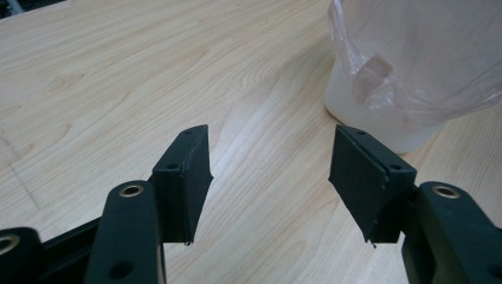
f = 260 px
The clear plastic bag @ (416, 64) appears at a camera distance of 6.5 in.
